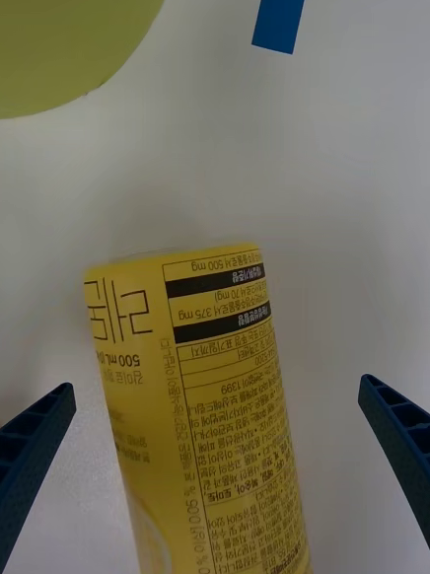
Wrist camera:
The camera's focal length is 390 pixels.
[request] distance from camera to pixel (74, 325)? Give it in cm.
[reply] 17.4
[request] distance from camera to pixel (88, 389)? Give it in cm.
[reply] 17.6
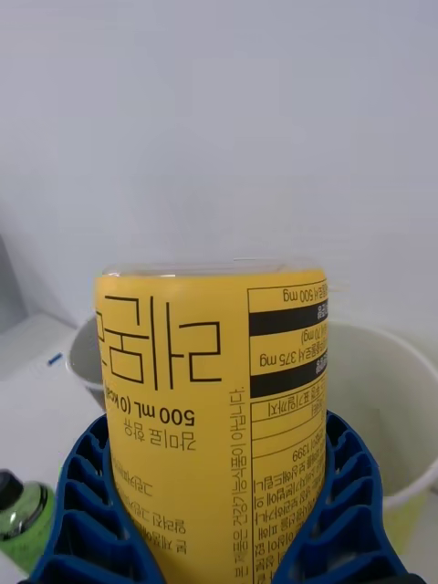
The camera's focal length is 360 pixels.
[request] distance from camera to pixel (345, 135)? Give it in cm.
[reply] 29.8
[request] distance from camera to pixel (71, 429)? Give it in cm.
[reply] 62.2
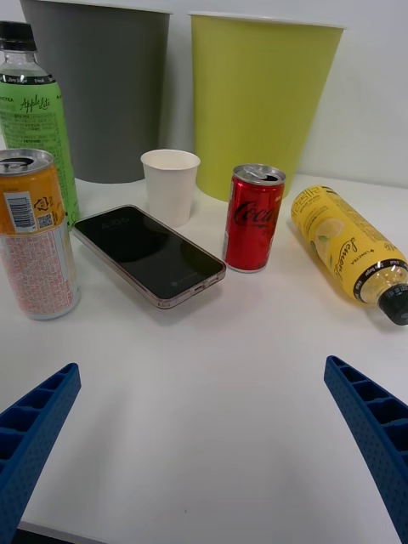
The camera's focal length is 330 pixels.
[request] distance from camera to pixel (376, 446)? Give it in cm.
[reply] 9.9
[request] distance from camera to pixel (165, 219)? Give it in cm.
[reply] 42.7
